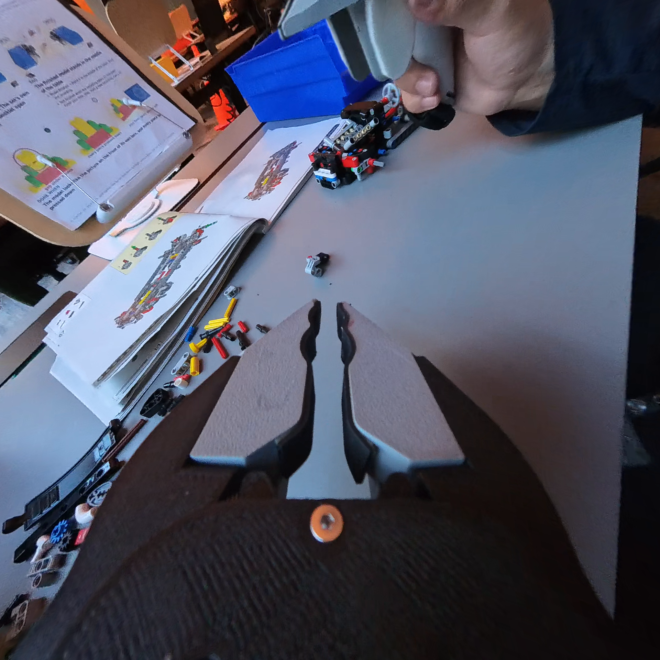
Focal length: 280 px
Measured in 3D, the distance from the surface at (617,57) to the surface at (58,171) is 599 millimetres.
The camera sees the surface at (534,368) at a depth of 152 millimetres.
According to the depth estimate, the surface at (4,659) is 165 millimetres from the camera.
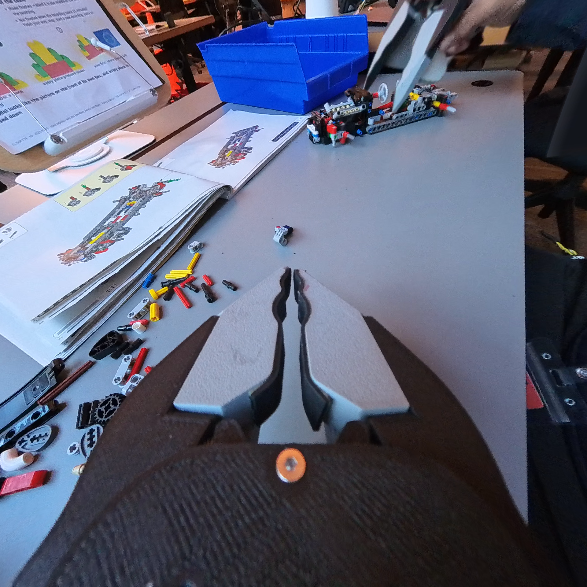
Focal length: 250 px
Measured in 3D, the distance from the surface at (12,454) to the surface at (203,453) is 211 millimetres.
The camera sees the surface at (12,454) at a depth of 161 millimetres.
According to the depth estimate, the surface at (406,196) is 284 millimetres from the camera.
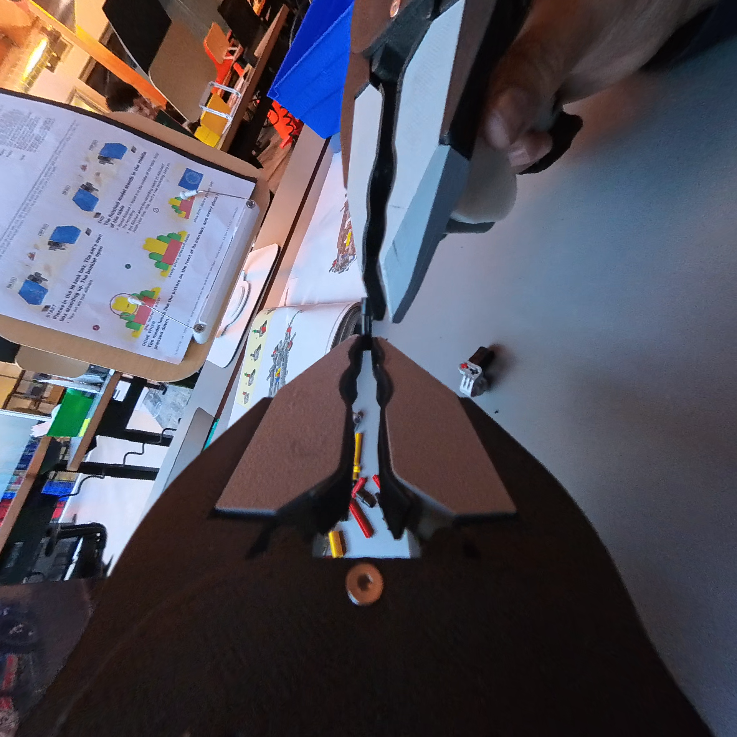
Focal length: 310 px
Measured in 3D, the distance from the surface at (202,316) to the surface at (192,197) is 177 millimetres.
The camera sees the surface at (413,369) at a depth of 109 millimetres.
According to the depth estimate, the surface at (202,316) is 390 millimetres from the camera.
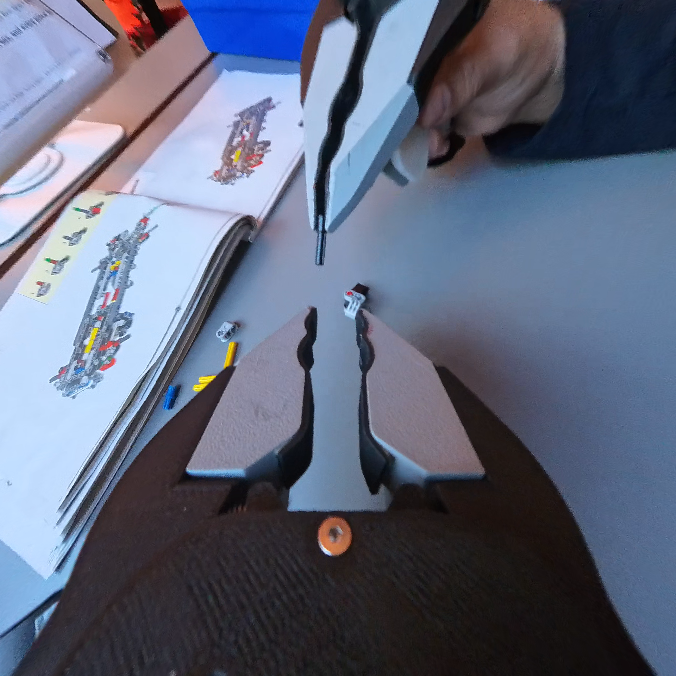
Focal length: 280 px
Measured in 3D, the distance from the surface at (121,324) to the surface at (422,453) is 242 millimetres.
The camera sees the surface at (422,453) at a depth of 68 millimetres.
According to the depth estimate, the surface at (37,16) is 284 millimetres from the camera.
